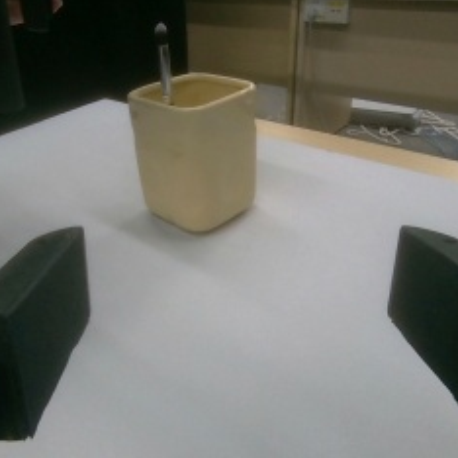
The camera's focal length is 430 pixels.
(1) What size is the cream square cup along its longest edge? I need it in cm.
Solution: 13.7 cm
